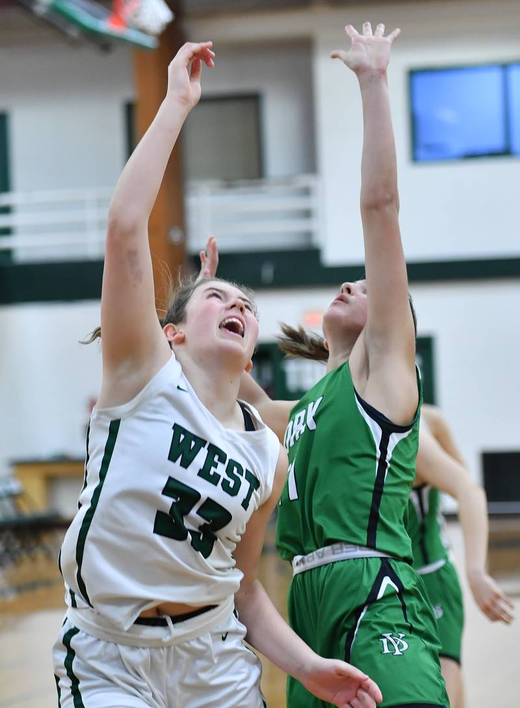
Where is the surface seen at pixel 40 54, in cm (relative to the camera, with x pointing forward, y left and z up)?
(2712, 311, 425)

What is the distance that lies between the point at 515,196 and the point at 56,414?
671cm

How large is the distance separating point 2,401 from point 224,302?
72.0 feet

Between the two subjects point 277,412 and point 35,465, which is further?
point 35,465

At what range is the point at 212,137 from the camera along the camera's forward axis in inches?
1027

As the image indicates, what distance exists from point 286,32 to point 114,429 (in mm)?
21474

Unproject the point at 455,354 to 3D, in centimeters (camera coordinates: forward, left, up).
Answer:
(2341, -239, 0)

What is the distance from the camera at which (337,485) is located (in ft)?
15.2

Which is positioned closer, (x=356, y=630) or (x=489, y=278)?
(x=356, y=630)

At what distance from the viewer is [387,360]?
463 cm

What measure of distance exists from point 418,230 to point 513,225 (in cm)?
119

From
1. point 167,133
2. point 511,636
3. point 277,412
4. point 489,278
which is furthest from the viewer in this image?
point 489,278

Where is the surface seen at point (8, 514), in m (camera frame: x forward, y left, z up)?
(23.58, 3.10, -1.98)

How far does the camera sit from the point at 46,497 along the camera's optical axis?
24.9 metres

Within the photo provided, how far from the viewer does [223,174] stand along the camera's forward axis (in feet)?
85.7

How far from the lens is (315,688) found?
4.02m

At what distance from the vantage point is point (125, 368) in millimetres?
3812

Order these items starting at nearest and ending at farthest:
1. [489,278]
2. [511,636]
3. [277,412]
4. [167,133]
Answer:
[167,133]
[277,412]
[511,636]
[489,278]

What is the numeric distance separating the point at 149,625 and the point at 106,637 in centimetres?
10

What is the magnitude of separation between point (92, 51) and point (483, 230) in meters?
6.67

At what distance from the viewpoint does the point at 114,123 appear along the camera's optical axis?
26.9m

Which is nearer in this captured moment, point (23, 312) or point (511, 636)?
point (511, 636)

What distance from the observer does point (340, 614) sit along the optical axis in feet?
14.7
